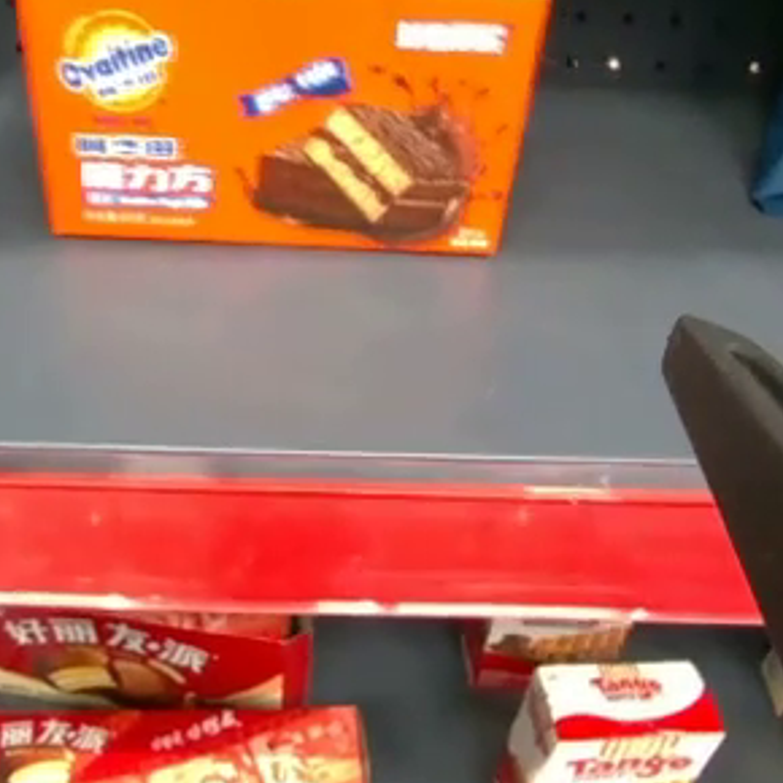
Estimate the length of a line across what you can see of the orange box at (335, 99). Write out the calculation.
Actual size ≈ 18.8 cm
Edge pixels: (32, 88), (528, 107)
Size in pixels = √((528 − 32)² + (107 − 88)²) = 496 px
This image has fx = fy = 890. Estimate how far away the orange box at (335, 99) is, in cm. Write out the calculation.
Distance from the camera = focal length × actual size / size in pixels = 890 × 18.8 / 496 = 33.7 cm
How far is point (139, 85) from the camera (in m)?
0.33
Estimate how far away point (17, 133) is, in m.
0.43
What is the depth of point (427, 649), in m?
0.65
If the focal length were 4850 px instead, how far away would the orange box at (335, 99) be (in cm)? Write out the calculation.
Distance from the camera = focal length × actual size / size in pixels = 4850 × 18.8 / 496 = 183.8 cm
